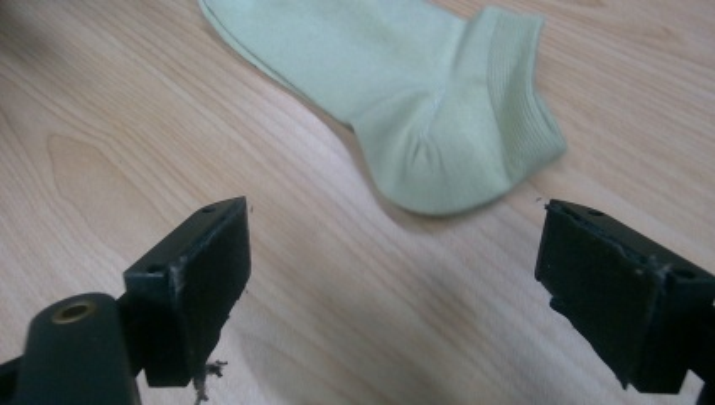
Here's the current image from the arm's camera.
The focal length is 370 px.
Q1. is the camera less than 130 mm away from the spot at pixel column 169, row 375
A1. Yes.

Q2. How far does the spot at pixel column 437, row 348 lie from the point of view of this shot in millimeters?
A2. 121 mm or so.

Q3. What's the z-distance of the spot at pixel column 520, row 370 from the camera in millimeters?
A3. The depth is 118 mm.

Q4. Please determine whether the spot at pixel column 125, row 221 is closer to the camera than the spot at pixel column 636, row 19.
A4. Yes.

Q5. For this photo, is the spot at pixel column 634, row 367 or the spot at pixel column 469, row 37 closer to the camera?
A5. The closer one is the spot at pixel column 634, row 367.

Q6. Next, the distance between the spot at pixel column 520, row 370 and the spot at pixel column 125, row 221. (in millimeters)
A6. Close to 153 mm.

